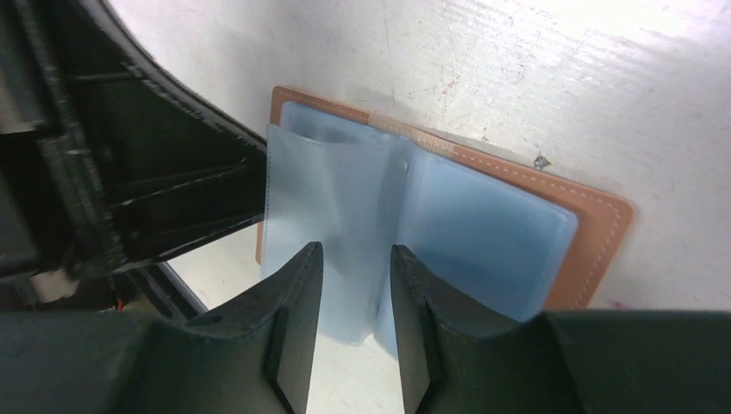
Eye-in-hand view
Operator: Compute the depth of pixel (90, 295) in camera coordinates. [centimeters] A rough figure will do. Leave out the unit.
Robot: 35
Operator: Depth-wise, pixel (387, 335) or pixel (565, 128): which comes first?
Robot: pixel (565, 128)
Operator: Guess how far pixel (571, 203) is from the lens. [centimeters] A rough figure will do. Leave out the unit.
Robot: 12
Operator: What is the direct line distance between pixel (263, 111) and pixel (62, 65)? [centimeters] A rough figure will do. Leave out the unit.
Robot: 10
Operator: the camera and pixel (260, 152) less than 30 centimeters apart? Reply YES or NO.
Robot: YES.
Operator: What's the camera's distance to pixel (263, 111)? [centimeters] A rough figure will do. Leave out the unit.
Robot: 20
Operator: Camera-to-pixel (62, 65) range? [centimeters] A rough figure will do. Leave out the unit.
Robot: 10
